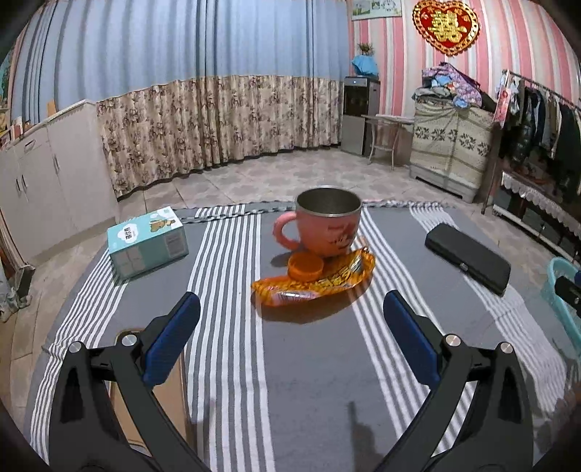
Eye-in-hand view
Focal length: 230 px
What gripper opening do I need for the pink metal-lined mug?
8.3cm.
Which is closer to where the photo was taken from, the striped grey cloth or the teal box?
The striped grey cloth.
Compute the norm of the vector from the striped grey cloth at pixel [313, 386] to the pink metal-lined mug at pixel [336, 223].
15.7cm.
